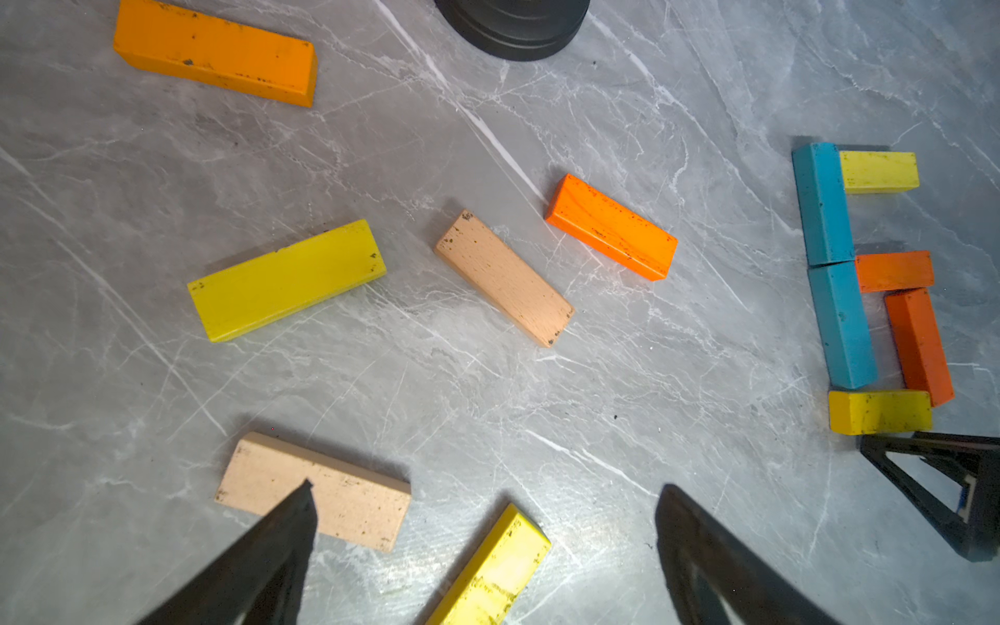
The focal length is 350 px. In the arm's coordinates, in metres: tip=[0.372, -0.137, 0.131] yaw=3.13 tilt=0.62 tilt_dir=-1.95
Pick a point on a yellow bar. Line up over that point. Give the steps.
Yellow bar: at (241, 298)
Where the gripper would land: (440, 420)
Offset right in the image ≈ -0.101 m
Offset up in the image ≈ 0.063 m
Image right, in the arm's axes = (cos(yaw), sin(yaw)) = (cos(3.13), sin(3.13)) = (-1.000, 0.012)
Image up, in the arm's axes = (-sin(yaw), cos(yaw)) = (-0.012, -1.000)
Move = offset right * image right + offset up * image up = -0.101 * (-1.000, 0.012) + 0.063 * (-0.012, -1.000) = (0.100, -0.064) m
New position = tip + move = (0.372, -0.137) + (0.100, -0.064) = (0.472, -0.201) m
Length of the move = sqrt(0.100^2 + (-0.064)^2) = 0.119 m
Already lined up (within 0.02 m)? 0.119 >= 0.02, so no
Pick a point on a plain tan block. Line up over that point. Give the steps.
Plain tan block: at (362, 502)
Where the gripper would land: (440, 420)
Offset right in the image ≈ -0.041 m
Offset up in the image ≈ -0.034 m
Image right, in the arm's axes = (cos(yaw), sin(yaw)) = (cos(3.13), sin(3.13)) = (-1.000, 0.012)
Image up, in the arm's axes = (-sin(yaw), cos(yaw)) = (-0.012, -1.000)
Move = offset right * image right + offset up * image up = -0.041 * (-1.000, 0.012) + (-0.034) * (-0.012, -1.000) = (0.041, 0.034) m
New position = tip + move = (0.372, -0.137) + (0.041, 0.034) = (0.413, -0.103) m
Length of the move = sqrt(0.041^2 + 0.034^2) = 0.053 m
Already lined up (within 0.02 m)? 0.053 >= 0.02, so no
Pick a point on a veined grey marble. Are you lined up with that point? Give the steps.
Veined grey marble: at (161, 176)
Where the gripper would land: (440, 420)
Offset right in the image ≈ -0.145 m
Offset up in the image ≈ 0.122 m
Image right, in the arm's axes = (cos(yaw), sin(yaw)) = (cos(3.13), sin(3.13)) = (-1.000, 0.012)
Image up, in the arm's axes = (-sin(yaw), cos(yaw)) = (-0.012, -1.000)
Move = offset right * image right + offset up * image up = -0.145 * (-1.000, 0.012) + 0.122 * (-0.012, -1.000) = (0.144, -0.124) m
New position = tip + move = (0.372, -0.137) + (0.144, -0.124) = (0.516, -0.261) m
Length of the move = sqrt(0.144^2 + (-0.124)^2) = 0.190 m
Lined up (within 0.02 m)? 0.190 >= 0.02, so no
